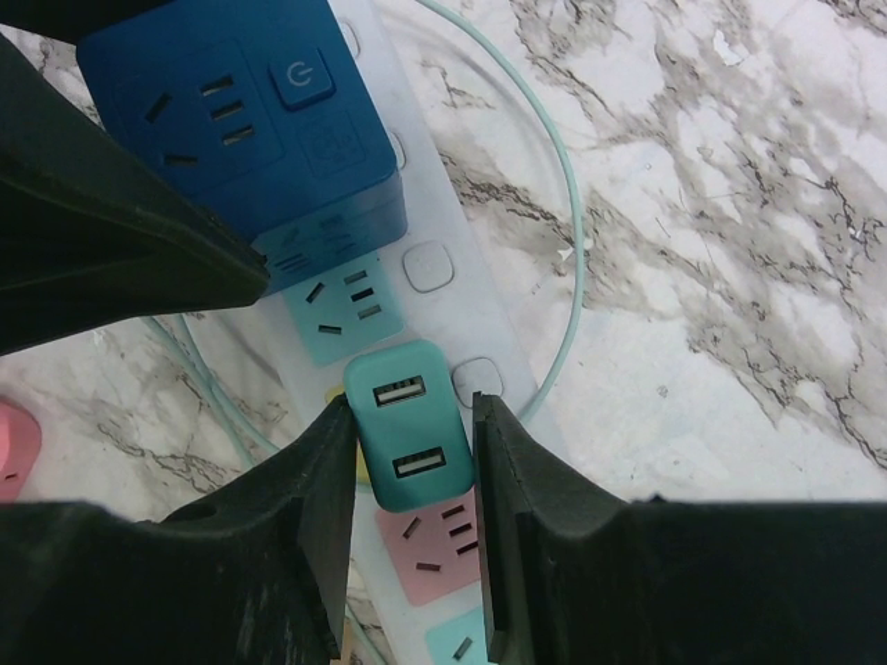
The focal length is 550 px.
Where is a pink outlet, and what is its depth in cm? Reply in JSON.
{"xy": [20, 430], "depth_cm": 19.6}
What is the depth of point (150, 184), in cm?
8.7
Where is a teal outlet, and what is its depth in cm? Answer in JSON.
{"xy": [398, 388], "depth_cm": 13.4}
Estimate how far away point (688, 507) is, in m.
0.034
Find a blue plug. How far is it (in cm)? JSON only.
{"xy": [239, 97], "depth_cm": 12.2}
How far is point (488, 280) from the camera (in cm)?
18.7
